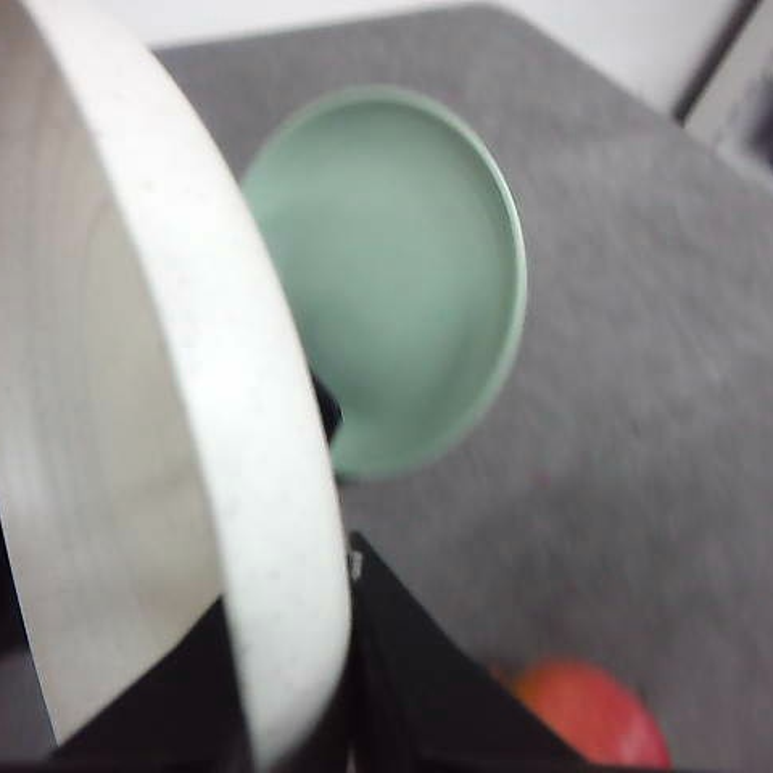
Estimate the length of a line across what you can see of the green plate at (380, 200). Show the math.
True size ~ 18.2 cm
Edge pixels: (344, 92), (458, 440)
Apparent size = sqrt((458 - 344)**2 + (440 - 92)**2) = 366 px
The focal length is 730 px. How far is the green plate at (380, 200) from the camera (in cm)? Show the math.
Depth = focal length * true size / apparent size = 730 * 18.2 / 366 = 36.3 cm
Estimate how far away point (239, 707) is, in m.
0.078
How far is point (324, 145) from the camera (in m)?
0.391
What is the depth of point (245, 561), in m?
0.074
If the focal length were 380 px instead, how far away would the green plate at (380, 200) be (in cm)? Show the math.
Depth = focal length * true size / apparent size = 380 * 18.2 / 366 = 18.9 cm
